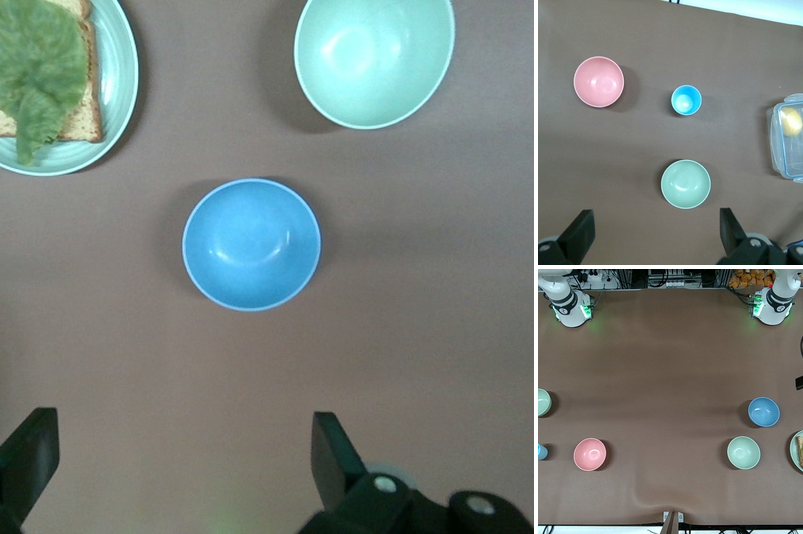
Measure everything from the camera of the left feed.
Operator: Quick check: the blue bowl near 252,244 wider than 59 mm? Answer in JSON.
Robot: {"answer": true}
